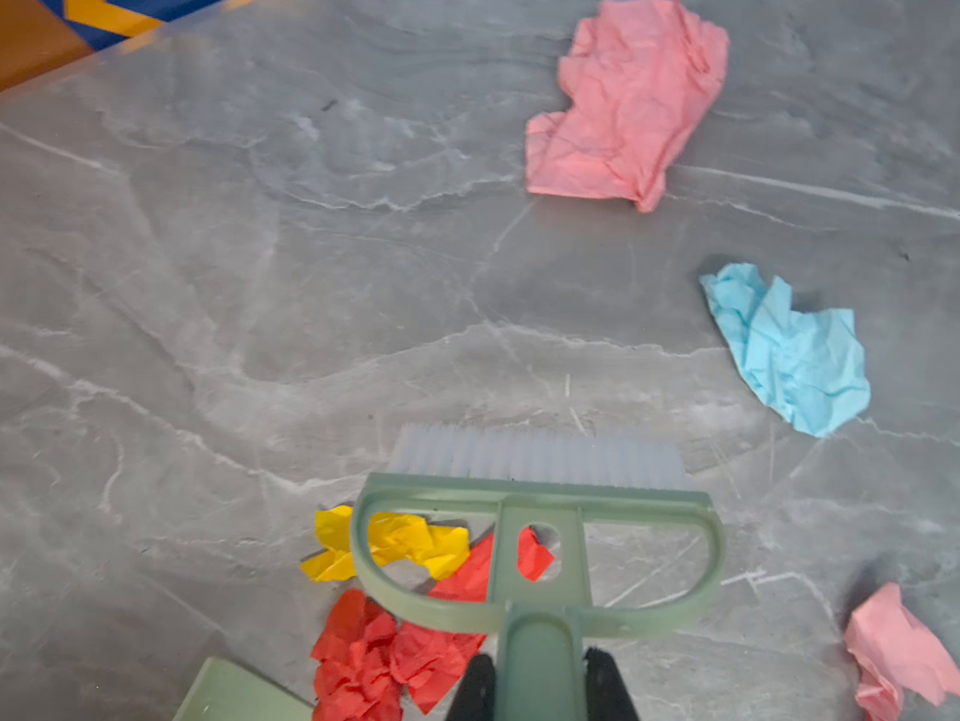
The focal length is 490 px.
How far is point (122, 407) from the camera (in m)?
0.279
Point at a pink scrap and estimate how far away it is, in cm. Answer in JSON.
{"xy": [641, 73], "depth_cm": 24.6}
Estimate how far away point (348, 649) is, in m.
0.229
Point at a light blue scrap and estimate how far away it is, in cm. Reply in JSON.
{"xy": [800, 352], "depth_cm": 24.4}
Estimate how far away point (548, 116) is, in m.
0.279
